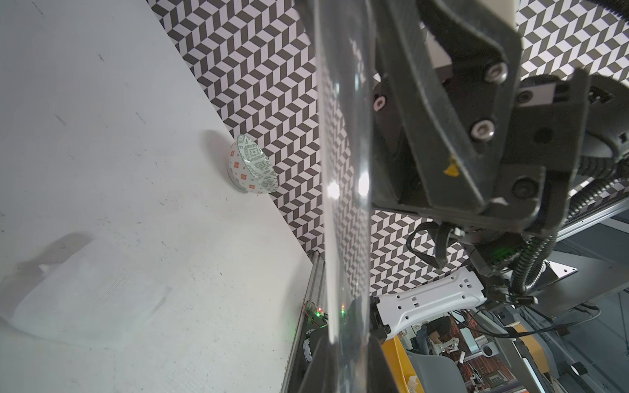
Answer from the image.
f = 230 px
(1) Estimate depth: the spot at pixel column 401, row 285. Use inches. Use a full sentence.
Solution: The spot at pixel column 401, row 285 sits 26.9 inches from the camera.
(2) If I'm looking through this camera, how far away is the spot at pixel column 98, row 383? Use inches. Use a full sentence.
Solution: Relative to the camera, the spot at pixel column 98, row 383 sits at a depth of 6.8 inches.
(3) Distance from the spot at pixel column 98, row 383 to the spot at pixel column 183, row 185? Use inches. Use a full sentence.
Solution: The segment joining the spot at pixel column 183, row 185 and the spot at pixel column 98, row 383 has a length of 8.9 inches.
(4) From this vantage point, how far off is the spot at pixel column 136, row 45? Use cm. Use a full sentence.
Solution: The spot at pixel column 136, row 45 sits 41.2 centimetres from the camera.
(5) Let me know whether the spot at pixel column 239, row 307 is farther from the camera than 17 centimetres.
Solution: yes
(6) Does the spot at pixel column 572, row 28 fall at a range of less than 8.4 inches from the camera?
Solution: no
